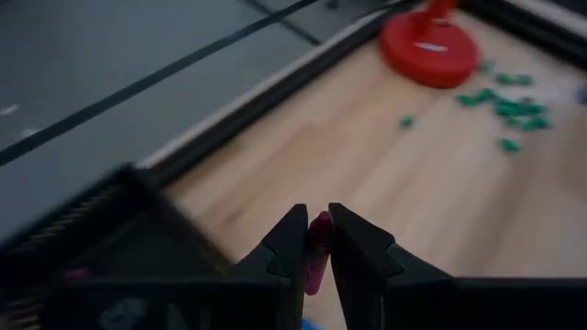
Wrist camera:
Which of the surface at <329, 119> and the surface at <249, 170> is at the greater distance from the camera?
The surface at <329, 119>.
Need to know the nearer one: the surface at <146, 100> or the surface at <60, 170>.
The surface at <60, 170>.
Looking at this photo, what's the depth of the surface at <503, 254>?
Roughly 11.3 inches.
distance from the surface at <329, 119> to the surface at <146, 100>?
Roughly 52.0 inches.
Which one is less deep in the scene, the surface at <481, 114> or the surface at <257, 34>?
The surface at <481, 114>.
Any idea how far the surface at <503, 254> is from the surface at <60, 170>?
Roughly 56.6 inches.
